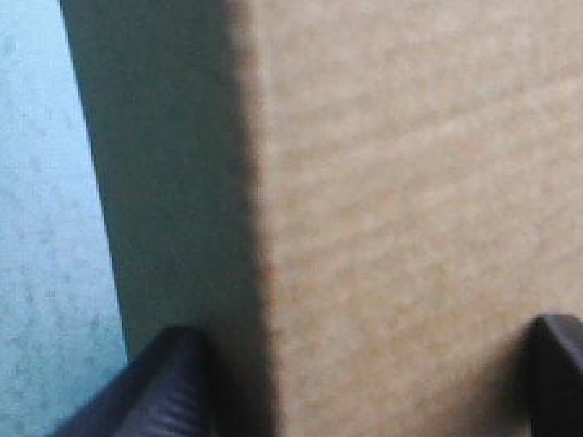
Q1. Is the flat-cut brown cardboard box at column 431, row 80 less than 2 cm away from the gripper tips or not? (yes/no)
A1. No

